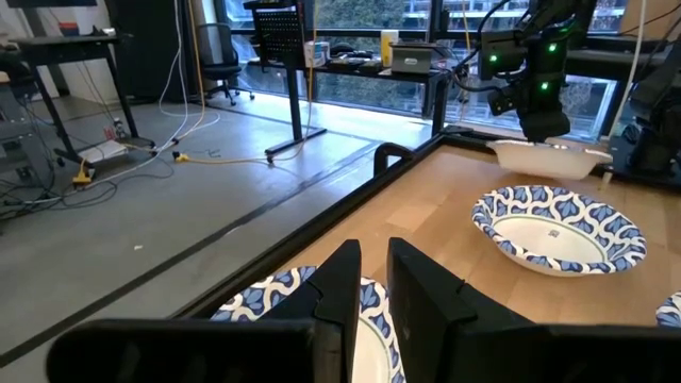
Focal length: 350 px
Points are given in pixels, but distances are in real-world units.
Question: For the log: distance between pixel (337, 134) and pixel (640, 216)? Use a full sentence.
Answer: The distance from pixel (337, 134) to pixel (640, 216) is 306 cm.

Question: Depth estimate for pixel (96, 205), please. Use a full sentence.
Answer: From the lens, pixel (96, 205) is about 227 cm away.

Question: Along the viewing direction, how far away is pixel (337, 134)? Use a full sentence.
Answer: The camera depth at pixel (337, 134) is 345 cm.

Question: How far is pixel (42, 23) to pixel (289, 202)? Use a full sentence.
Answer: The vector from pixel (42, 23) to pixel (289, 202) has a length of 283 cm.

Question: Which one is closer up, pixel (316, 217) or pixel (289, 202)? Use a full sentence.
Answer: Weighing pixel (316, 217) against pixel (289, 202) for camera distance, the nearer is pixel (316, 217).

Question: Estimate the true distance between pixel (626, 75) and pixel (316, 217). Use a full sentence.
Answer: The segment joining pixel (626, 75) and pixel (316, 217) has a length of 94 cm.

